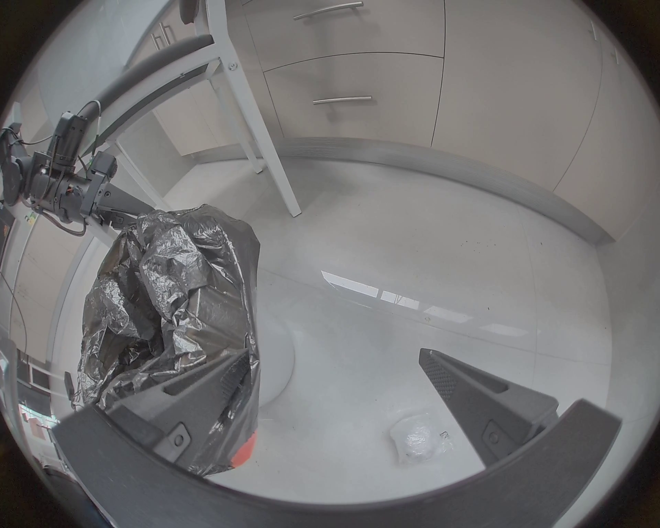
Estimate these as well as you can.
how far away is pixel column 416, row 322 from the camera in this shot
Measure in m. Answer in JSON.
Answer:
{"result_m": 0.290}
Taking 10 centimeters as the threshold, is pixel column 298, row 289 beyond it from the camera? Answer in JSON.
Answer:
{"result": true}
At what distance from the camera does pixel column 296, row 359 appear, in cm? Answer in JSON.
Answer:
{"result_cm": 29.0}
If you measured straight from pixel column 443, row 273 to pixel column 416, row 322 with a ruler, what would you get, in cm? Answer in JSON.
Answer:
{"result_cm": 12.0}
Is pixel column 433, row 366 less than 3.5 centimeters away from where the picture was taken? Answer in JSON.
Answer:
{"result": false}
